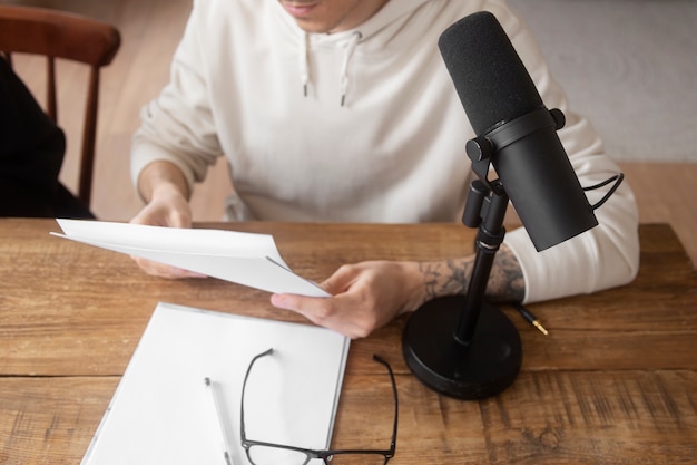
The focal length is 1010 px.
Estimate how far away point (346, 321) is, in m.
1.046
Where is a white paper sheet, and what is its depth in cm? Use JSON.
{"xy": [198, 252], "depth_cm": 95.3}
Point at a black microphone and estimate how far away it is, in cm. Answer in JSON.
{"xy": [526, 180], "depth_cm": 86.6}
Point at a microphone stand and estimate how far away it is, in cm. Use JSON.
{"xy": [469, 320], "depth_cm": 101.8}
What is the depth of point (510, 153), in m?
0.865
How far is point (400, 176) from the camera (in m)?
1.358
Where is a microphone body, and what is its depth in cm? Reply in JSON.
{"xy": [514, 129], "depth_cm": 85.6}
